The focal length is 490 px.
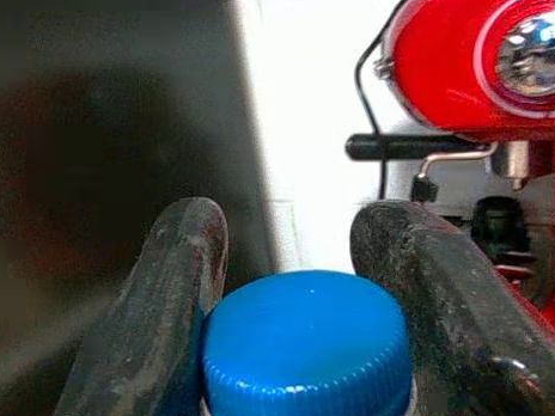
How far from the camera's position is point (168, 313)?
6.3 centimetres

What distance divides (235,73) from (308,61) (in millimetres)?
96

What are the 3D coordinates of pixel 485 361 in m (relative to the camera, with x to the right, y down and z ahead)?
(0.024, 0.018, 0.059)

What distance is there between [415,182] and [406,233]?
0.322m

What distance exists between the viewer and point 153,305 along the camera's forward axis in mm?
65

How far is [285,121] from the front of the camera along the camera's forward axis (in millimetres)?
663

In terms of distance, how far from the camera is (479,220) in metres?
0.494

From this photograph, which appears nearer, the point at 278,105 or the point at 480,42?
the point at 480,42

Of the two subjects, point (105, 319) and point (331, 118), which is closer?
point (105, 319)

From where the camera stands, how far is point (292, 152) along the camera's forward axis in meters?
0.676

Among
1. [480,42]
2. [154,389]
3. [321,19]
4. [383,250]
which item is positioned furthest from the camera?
[321,19]

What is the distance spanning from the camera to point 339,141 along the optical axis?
2.056ft

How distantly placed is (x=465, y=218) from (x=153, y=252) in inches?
20.18

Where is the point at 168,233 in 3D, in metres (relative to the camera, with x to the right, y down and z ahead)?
(-0.018, 0.004, 0.080)

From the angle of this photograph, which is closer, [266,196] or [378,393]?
[378,393]

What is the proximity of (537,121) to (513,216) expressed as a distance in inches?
7.76

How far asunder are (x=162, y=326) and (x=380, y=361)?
0.091 ft

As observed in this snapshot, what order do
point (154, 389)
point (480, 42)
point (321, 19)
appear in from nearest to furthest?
point (154, 389)
point (480, 42)
point (321, 19)

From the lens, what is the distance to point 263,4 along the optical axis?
61.2 centimetres

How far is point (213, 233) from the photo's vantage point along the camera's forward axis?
0.274 ft

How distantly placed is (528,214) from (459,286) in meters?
0.476

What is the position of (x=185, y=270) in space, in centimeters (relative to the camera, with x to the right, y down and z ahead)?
(-1.3, 0.9, 7.1)

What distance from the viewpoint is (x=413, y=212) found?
8.6 centimetres
